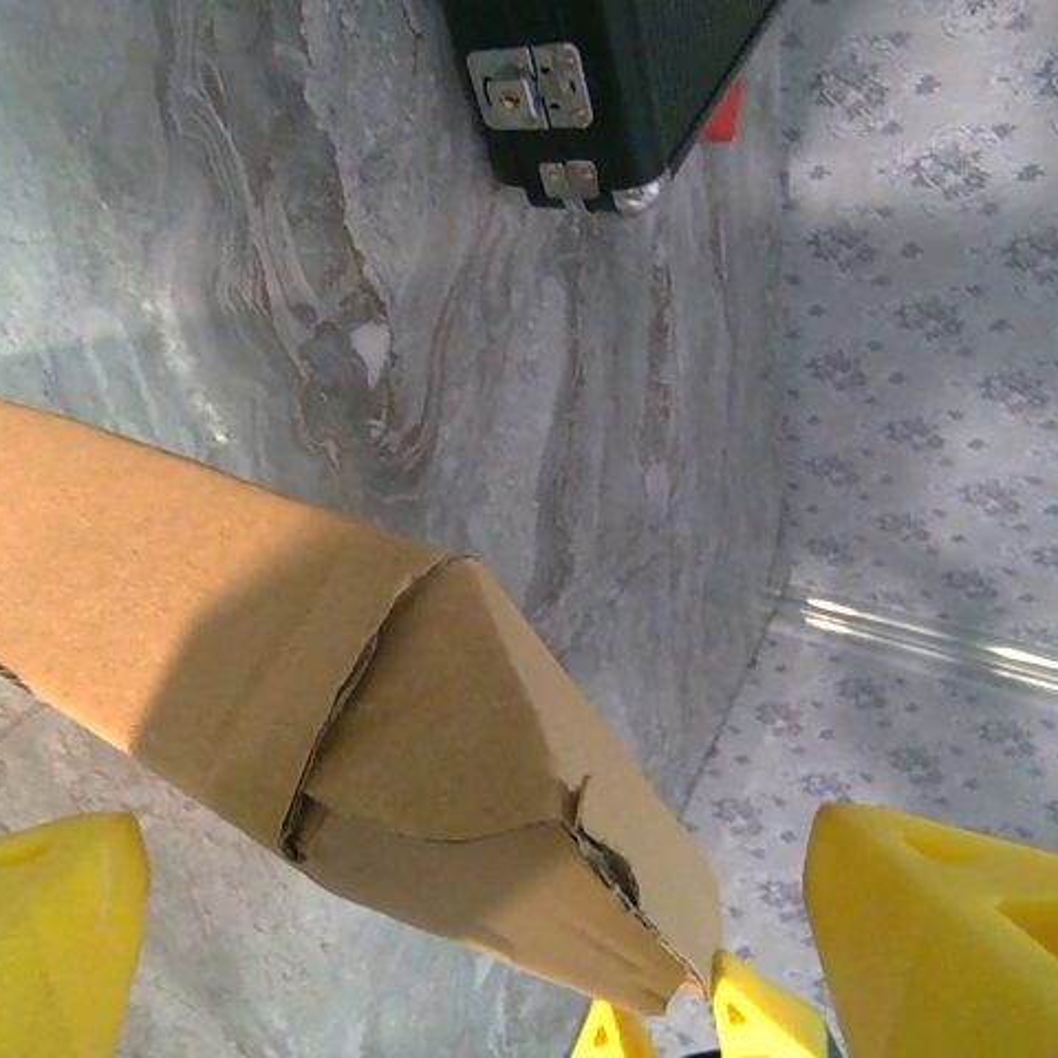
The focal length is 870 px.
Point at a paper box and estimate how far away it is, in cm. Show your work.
Location: (327, 677)
Edge pixels: (216, 810), (396, 538)
Size in the image = √((396 − 216)² + (810 − 538)²) = 326 px
True size ≈ 3.7 cm
Depth = focal length × true size ÷ size in the image = 870 × 3.7 ÷ 326 = 9.9 cm
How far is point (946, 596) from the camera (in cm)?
84.3
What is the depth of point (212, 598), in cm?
11.0
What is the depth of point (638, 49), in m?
0.261
